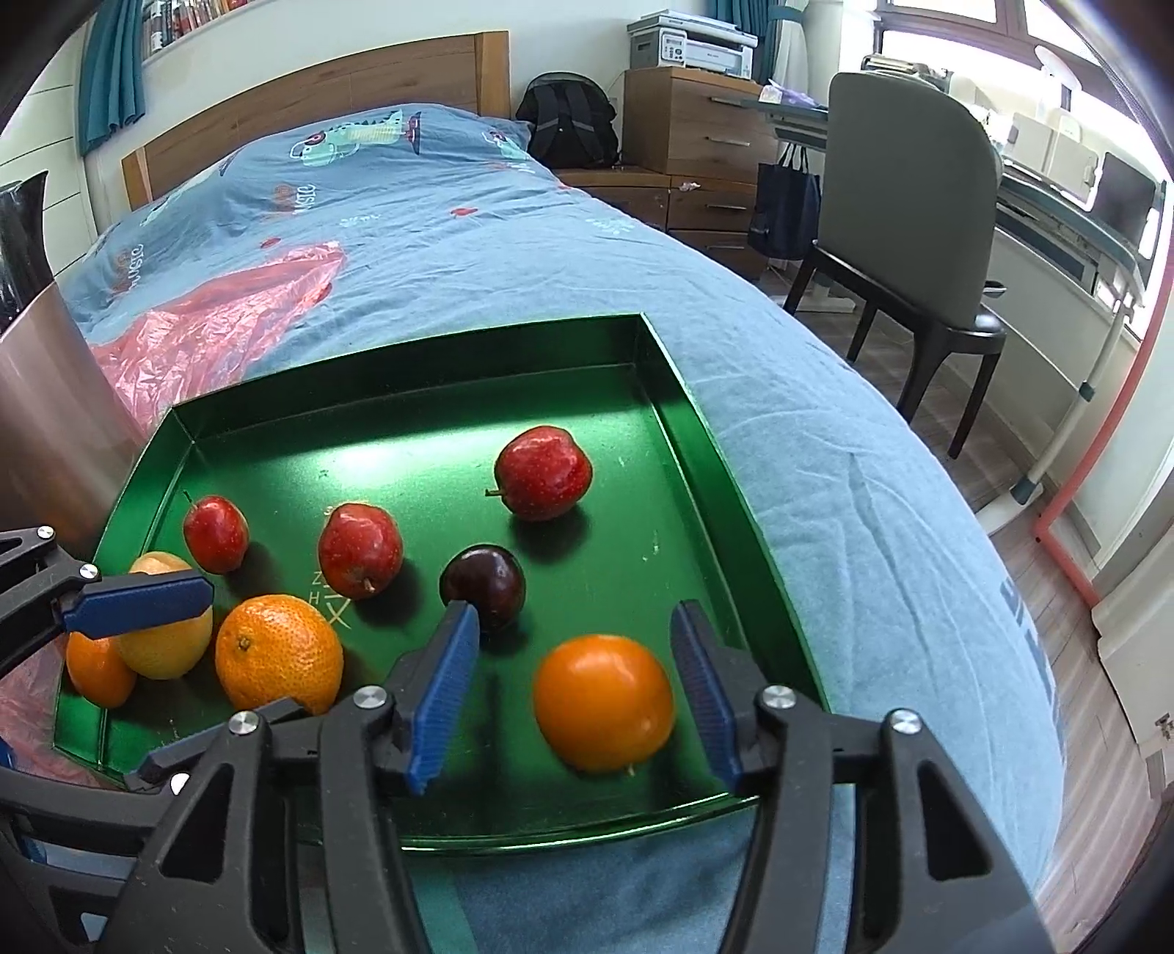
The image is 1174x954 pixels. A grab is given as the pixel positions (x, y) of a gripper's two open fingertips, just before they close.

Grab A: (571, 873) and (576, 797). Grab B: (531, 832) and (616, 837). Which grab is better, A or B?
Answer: A

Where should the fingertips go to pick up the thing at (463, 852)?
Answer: [[566, 793], [580, 879]]

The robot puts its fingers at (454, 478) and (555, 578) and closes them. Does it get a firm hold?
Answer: No

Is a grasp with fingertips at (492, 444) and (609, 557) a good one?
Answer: Yes

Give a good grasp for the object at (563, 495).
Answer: [[470, 502], [619, 487]]

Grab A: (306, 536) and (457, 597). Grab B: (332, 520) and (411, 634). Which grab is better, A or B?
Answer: B

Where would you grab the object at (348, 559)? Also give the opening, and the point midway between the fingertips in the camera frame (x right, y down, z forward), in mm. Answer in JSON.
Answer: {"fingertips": [[314, 608], [428, 526]], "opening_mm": 55, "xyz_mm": [-75, 28, 153]}

